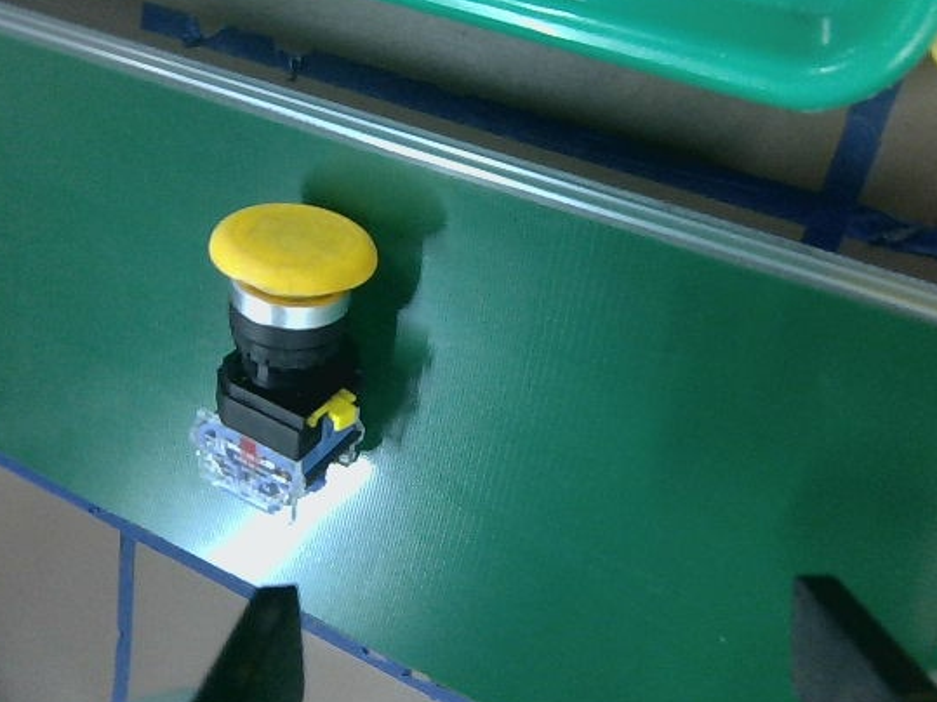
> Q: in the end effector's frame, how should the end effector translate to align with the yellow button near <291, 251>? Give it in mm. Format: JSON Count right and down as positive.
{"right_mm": -57, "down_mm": -67}
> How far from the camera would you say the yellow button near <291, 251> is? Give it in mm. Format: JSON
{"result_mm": 193}
